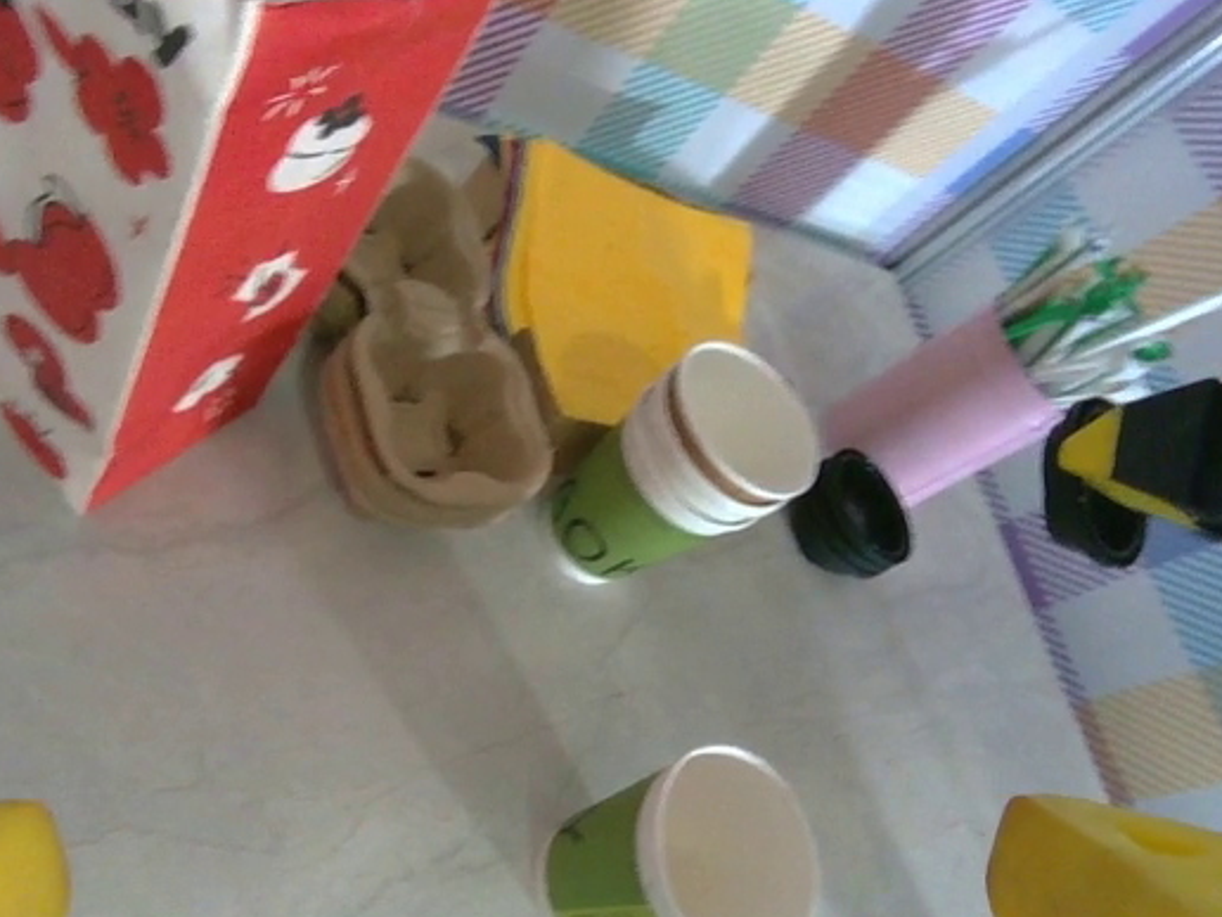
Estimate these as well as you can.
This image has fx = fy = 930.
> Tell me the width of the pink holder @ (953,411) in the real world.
Around 12.4 centimeters.
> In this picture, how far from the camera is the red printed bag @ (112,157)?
Around 26.1 centimeters.
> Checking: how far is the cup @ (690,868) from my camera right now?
Around 41.8 centimeters.
